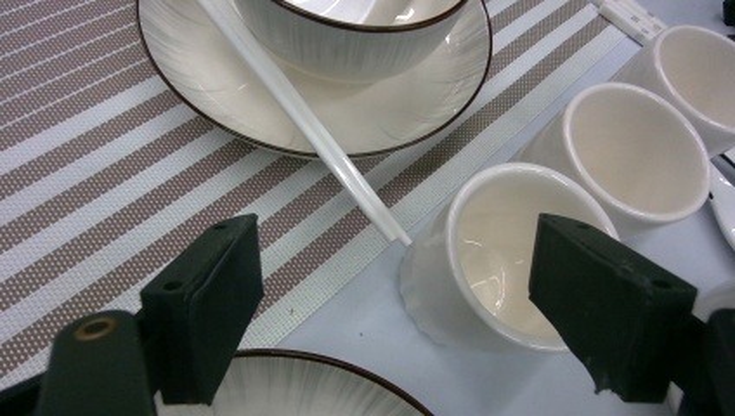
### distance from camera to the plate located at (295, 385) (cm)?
Its depth is about 13.3 cm.

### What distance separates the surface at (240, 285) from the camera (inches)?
About 3.3 in.

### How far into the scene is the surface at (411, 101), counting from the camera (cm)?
Around 21.1 cm.

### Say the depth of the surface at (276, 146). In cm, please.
About 16.0 cm.

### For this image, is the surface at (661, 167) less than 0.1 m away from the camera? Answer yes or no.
no

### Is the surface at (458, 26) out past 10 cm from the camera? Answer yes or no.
yes

